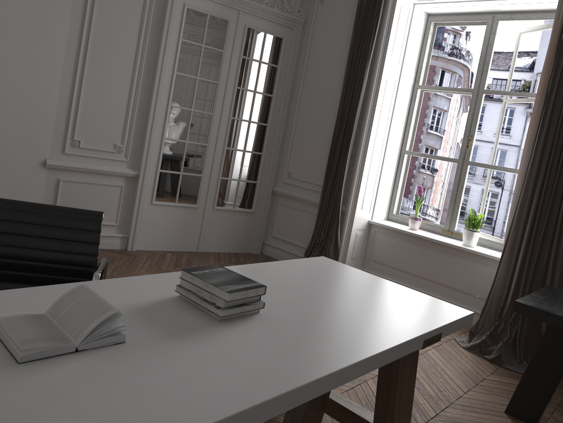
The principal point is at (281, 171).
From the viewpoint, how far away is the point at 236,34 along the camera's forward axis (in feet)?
16.9

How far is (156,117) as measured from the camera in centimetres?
483

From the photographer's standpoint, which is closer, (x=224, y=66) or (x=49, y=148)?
(x=49, y=148)

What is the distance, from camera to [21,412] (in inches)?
38.6

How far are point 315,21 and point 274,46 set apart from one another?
22.5 inches

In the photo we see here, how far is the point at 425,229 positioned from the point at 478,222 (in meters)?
0.70

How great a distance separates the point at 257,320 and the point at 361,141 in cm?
351

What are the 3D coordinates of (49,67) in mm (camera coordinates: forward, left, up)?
(4287, 2049, 920)

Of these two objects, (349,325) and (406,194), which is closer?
(349,325)

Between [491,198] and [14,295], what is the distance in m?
7.27

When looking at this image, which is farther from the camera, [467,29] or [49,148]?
[467,29]

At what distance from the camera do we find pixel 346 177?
5025 millimetres

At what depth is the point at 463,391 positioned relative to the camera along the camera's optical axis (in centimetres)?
313

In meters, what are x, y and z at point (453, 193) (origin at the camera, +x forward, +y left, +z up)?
(5.04, -1.79, -0.22)

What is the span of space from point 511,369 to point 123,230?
3.66m

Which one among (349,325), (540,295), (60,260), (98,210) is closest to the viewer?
(349,325)

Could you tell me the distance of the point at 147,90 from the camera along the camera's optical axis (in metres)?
4.81

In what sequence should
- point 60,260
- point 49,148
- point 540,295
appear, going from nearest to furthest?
point 60,260, point 540,295, point 49,148

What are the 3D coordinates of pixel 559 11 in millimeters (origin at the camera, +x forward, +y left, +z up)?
(3812, -2184, 1258)

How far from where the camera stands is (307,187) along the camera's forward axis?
17.9 feet

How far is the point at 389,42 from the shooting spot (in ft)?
16.1

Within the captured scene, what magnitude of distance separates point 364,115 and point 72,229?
3.50 m

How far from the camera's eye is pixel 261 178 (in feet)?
18.4
